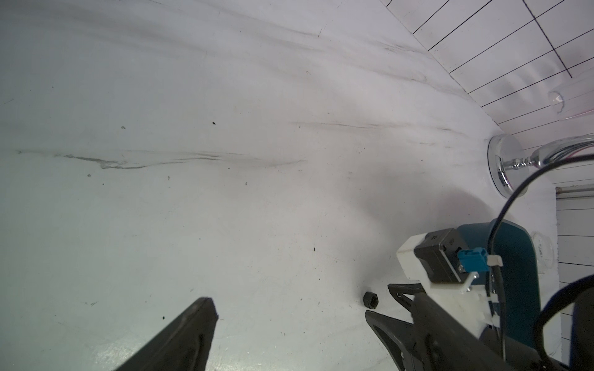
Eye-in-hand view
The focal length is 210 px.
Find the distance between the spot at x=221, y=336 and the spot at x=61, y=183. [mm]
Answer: About 183 millimeters.
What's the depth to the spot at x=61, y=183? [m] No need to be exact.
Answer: About 0.17 meters.
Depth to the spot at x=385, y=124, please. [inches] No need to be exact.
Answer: About 14 inches.
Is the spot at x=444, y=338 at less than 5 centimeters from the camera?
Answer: No.
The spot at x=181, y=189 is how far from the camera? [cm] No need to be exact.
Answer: About 20 centimeters.
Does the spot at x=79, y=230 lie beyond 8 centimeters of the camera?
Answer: Yes.
